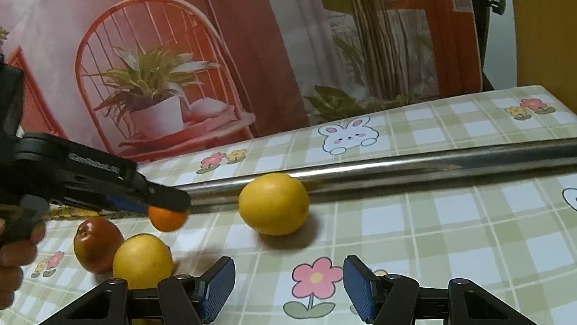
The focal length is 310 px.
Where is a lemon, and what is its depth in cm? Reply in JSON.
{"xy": [273, 203], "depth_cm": 24.8}
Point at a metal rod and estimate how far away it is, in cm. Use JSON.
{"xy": [400, 170], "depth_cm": 26.1}
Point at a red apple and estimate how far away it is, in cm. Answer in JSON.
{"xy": [96, 241], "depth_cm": 29.1}
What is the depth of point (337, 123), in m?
0.432
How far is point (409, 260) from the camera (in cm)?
21.2
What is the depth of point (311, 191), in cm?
29.5
